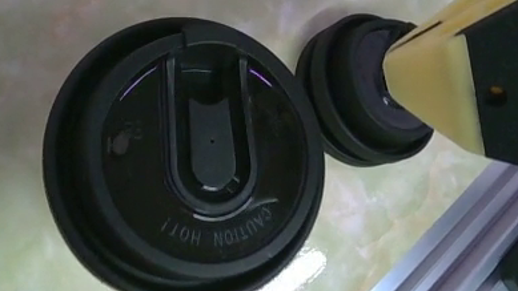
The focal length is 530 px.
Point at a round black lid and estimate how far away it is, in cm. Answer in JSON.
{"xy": [183, 153], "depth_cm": 14.5}
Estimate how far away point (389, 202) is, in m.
0.32
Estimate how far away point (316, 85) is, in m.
0.29
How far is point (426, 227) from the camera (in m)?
0.32
